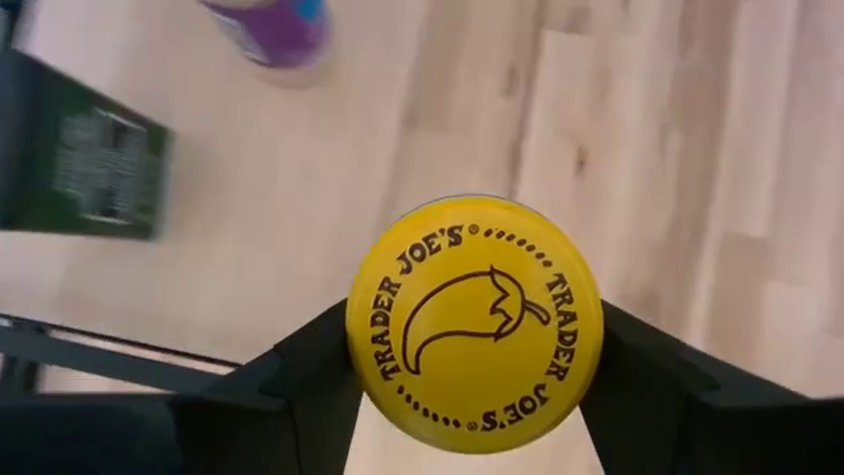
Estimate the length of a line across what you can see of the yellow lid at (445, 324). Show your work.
True size: about 4.6 cm
Endpoints: (346, 324), (603, 324)
Apparent size = 603 - 346 = 257 px
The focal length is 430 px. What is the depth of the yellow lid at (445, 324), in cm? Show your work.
Distance = focal length * true size / apparent size = 430 * 4.6 / 257 = 7.7 cm
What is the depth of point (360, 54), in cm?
21.5
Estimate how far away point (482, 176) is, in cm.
36.3
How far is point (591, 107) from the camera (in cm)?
37.0
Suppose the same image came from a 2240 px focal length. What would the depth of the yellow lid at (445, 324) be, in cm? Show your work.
Distance = focal length * true size / apparent size = 2240 * 4.6 / 257 = 40.1 cm
